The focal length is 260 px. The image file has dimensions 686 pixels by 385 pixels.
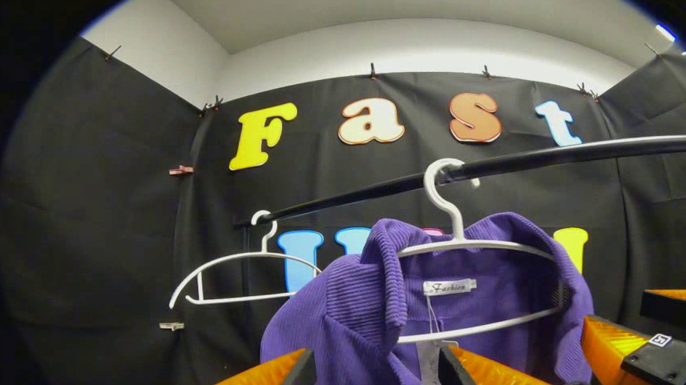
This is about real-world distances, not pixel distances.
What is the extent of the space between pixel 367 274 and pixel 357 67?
4.270ft

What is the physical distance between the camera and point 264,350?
188 millimetres

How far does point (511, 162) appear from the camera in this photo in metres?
0.190

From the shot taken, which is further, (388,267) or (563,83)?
(563,83)

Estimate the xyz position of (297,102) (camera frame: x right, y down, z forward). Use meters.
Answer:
(-0.201, -0.446, 1.032)

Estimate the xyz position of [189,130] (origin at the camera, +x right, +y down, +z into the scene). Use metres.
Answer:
(-0.754, -0.373, 1.066)

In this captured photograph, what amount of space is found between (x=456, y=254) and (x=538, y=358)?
17.9 cm

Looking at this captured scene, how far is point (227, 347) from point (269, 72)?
1.649 meters

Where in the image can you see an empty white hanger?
(238,288)

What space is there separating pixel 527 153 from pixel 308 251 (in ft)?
2.324

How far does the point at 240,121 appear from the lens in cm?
106.9

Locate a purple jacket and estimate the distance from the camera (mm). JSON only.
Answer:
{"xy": [374, 356], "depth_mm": 158}

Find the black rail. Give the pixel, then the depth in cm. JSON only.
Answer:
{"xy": [542, 158], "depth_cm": 16.9}

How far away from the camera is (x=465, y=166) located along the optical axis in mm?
225

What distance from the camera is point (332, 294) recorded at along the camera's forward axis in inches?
7.54

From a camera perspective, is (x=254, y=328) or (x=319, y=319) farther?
(x=254, y=328)

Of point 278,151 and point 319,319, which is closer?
point 319,319

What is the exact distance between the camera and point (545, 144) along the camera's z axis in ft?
2.378

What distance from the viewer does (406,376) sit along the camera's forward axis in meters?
0.135

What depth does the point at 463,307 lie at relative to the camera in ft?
0.718
